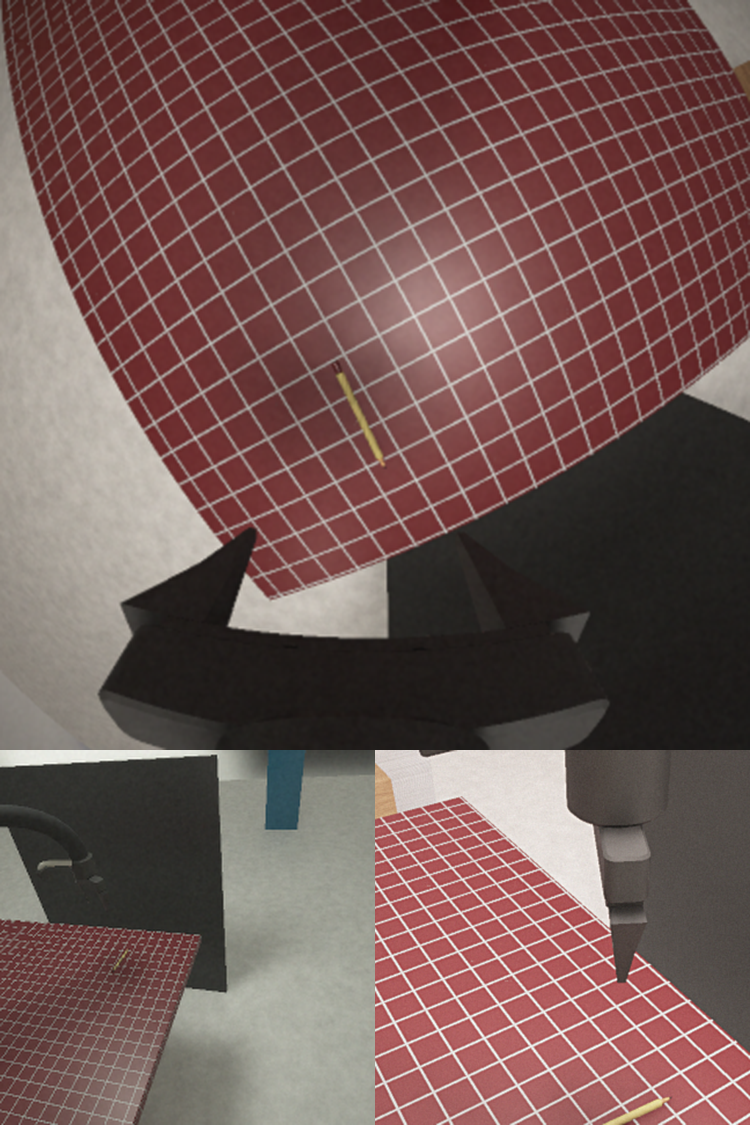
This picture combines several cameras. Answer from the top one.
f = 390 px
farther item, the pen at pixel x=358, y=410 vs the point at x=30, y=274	The point at x=30, y=274.
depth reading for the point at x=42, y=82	275 mm.
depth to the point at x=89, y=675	1454 mm.
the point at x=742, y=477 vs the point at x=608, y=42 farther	The point at x=742, y=477.
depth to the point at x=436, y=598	732 mm.
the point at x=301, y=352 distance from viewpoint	352 mm.
